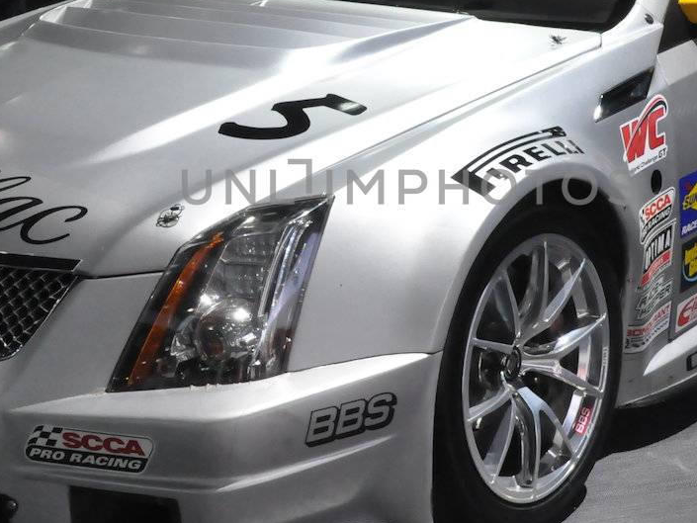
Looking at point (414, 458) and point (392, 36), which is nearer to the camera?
point (414, 458)

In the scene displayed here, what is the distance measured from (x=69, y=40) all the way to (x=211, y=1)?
40 centimetres

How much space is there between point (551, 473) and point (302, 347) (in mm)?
745

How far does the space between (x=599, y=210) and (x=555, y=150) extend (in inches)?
8.3

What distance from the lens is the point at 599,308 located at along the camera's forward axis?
2.82 m

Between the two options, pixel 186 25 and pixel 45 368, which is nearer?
pixel 45 368

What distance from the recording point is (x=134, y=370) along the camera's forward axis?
88.2 inches

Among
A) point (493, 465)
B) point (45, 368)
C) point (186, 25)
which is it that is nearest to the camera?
point (45, 368)

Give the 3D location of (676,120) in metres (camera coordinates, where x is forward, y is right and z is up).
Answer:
(2.94, 0.67, 0.29)

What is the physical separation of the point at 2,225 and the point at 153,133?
1.08 ft

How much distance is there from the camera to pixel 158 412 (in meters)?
2.20

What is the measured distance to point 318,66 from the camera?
2.80 m

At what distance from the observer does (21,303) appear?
2.31 m

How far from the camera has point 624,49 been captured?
113 inches

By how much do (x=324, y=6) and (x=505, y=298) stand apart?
93 cm

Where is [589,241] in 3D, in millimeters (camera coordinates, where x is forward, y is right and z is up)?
(2762, 459, 38)

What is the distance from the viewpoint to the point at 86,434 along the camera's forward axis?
2212 millimetres

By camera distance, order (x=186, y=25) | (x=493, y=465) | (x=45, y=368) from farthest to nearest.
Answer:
(x=186, y=25) → (x=493, y=465) → (x=45, y=368)

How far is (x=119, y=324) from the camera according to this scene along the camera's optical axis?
7.36ft

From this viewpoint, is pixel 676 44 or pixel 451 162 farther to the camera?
pixel 676 44

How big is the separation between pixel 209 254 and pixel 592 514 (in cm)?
106

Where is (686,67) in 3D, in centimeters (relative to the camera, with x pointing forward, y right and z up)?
(299, 70, 40)

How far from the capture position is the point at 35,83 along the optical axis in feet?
9.32
